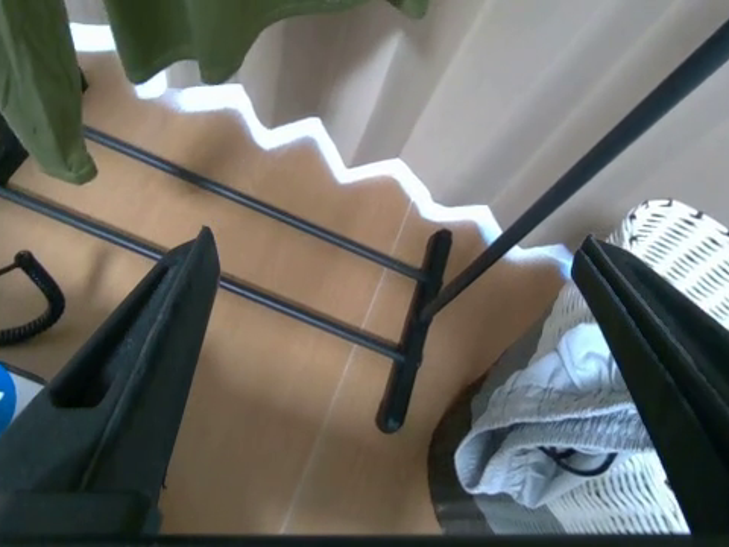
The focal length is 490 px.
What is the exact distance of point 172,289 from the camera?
0.457ft

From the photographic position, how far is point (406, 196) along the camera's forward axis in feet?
3.031

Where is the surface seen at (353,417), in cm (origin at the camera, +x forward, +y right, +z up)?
(75.1, -1.7, -22.0)

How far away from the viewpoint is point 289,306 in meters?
0.774

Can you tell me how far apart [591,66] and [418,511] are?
2.247 ft

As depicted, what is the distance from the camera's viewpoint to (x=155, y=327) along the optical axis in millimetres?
124

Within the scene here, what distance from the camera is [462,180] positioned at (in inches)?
35.90

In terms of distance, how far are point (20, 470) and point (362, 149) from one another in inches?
33.55

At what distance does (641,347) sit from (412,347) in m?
0.665

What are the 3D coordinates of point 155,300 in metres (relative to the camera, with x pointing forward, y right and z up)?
(0.135, -0.057, -0.007)

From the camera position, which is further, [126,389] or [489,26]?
[489,26]

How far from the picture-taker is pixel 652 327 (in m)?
0.128

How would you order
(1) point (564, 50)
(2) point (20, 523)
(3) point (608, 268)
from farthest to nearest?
(1) point (564, 50) → (3) point (608, 268) → (2) point (20, 523)

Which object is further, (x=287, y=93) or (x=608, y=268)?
(x=287, y=93)

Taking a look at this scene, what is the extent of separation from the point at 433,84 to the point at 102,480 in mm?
788

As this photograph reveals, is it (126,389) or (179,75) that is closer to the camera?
(126,389)

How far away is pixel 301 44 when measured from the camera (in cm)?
75.6

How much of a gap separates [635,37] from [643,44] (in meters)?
0.016

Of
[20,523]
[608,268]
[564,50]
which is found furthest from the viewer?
[564,50]

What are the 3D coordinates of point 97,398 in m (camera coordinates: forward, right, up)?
(0.109, -0.059, -0.028)

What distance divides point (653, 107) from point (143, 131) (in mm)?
730

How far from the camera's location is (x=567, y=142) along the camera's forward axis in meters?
0.788

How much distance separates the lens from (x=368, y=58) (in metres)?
0.756
